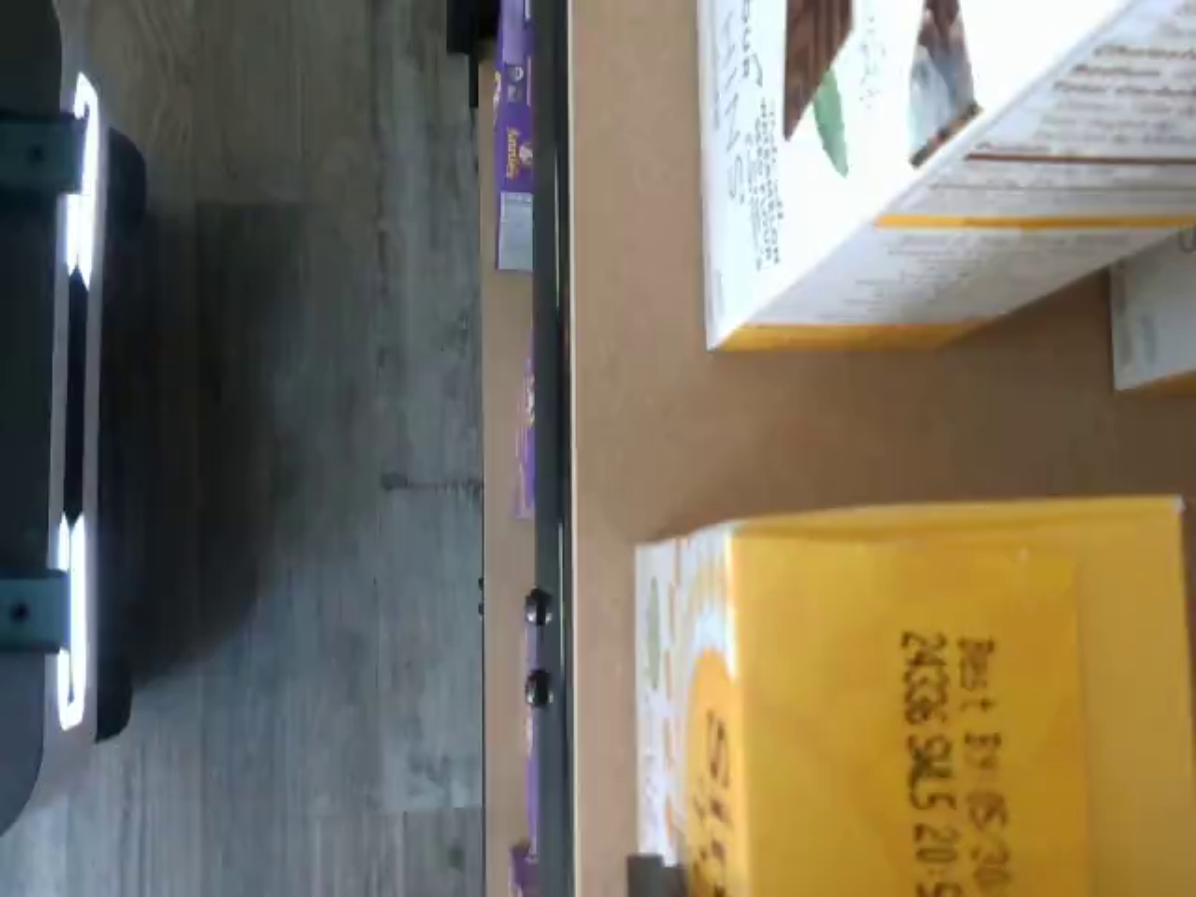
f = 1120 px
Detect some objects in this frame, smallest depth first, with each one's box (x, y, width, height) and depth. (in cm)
1. white cardboard box: [697, 0, 499, 348]; 14.5 cm
2. purple box: [493, 0, 40, 273]; 71.4 cm

